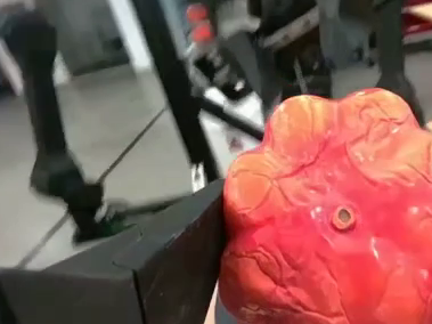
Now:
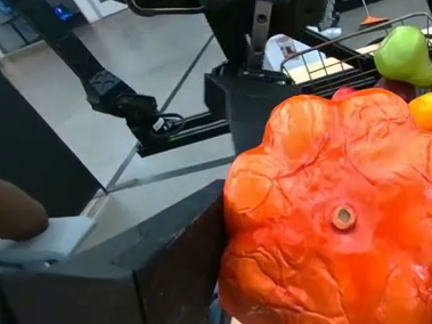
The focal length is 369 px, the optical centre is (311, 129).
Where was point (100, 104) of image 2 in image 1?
[47, 184]
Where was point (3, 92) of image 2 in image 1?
out of view
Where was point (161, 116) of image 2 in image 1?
[106, 202]
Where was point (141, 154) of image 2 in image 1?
[75, 240]
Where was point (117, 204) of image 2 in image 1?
hidden
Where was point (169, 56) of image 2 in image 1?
[106, 135]
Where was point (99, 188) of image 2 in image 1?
out of view
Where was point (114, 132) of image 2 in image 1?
[27, 214]
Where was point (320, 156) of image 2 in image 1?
moved
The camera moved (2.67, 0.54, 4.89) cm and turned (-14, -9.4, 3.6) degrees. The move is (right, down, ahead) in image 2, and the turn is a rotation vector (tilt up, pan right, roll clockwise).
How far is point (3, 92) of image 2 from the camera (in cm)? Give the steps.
Same point in image 1: out of view, so can't triangulate
Estimated depth ≈ 178.3 cm
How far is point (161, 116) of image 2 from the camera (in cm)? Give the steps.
Same point in image 1: (106, 202)
Lens distortion: small
Without the rotation = (106, 202) rotated by (14, 9.4, -3.6) degrees = (184, 119)
Shift in x = 184 − 161 = 23 px
Pixels from centre = 184 − 311 = -127 px
Depth = (focal length × move right − pixels from centre × move ahead) ÷ shift = (369 × 2.67 − (-127) × 4.89) ÷ 23 = (985.23 − (-621.03)) ÷ 23 = 1606.26 ÷ 23 = 69.8 cm
